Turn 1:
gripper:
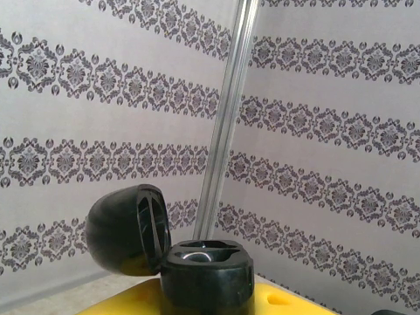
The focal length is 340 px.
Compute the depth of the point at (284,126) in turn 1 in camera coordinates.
30.2 inches
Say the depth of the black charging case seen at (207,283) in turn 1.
2.6 inches
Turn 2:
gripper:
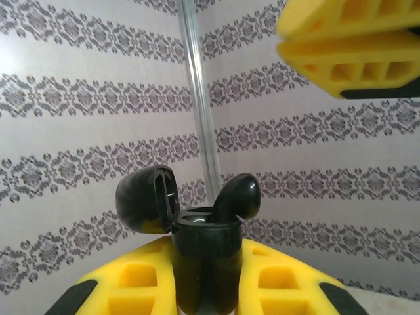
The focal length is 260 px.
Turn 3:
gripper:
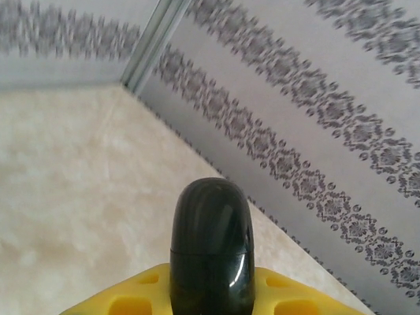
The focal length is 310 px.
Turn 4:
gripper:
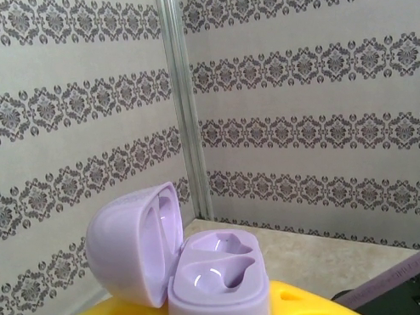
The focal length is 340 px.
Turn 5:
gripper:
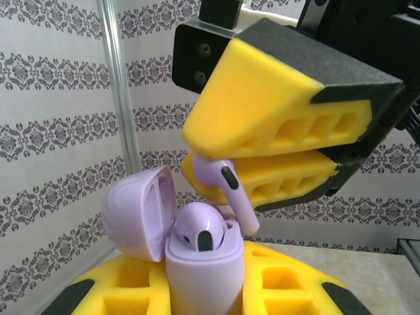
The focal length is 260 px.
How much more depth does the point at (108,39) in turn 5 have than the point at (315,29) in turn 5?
23.7 inches
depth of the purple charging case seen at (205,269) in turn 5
2.2 inches
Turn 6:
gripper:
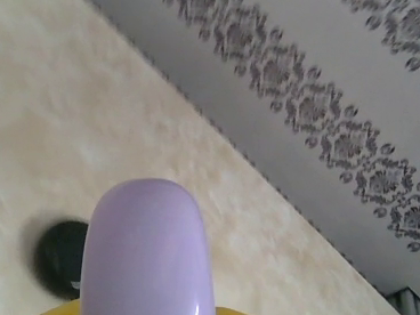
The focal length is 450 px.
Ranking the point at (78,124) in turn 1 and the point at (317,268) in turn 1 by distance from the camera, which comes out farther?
the point at (317,268) in turn 1
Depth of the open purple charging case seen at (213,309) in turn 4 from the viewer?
2.2 inches
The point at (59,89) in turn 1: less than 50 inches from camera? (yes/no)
yes
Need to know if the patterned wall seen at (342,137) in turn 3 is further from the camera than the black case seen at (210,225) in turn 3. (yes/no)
yes
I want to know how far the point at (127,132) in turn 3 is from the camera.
19.7 inches
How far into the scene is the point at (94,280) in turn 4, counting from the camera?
24.8 inches
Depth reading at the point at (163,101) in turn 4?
31.1 inches
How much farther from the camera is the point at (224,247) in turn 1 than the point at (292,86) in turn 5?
0.8 inches
